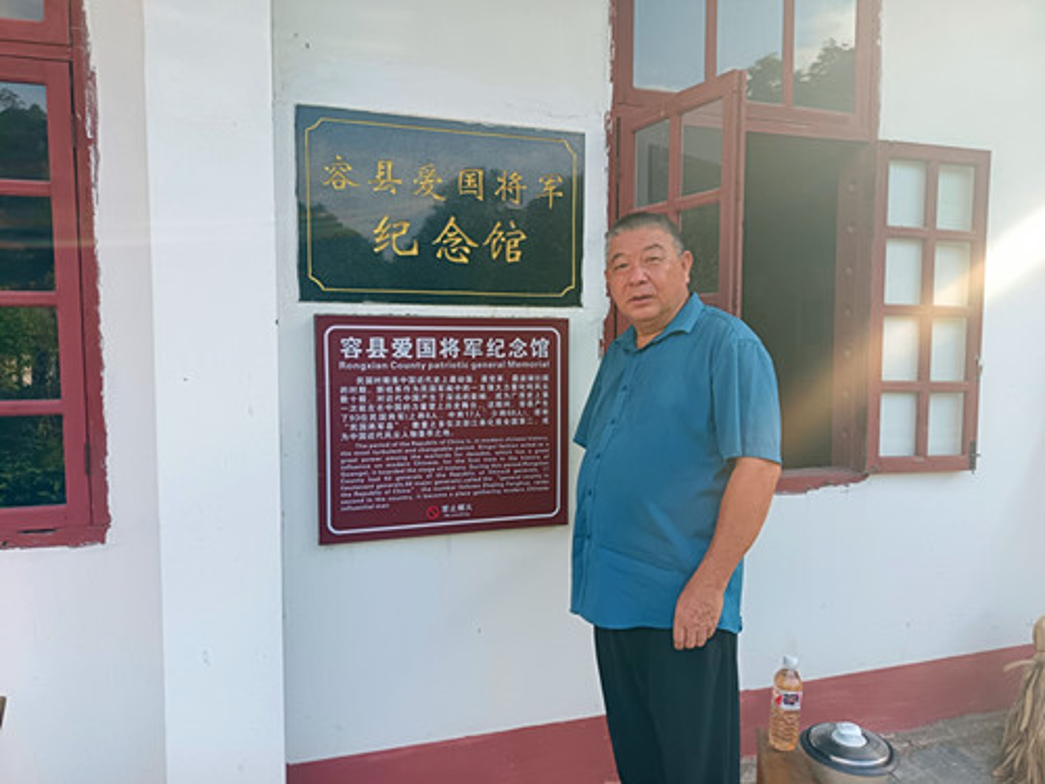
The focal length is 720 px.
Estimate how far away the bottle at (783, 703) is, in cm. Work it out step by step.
Edges: (789, 655), (781, 751)
Real size: about 23.1 cm
Size in the image = sqrt((789 - 781)^2 + (751 - 655)^2) = 96 px
Depth = focal length * real size / size in the image = 720 * 23.1 / 96 = 173.2 cm
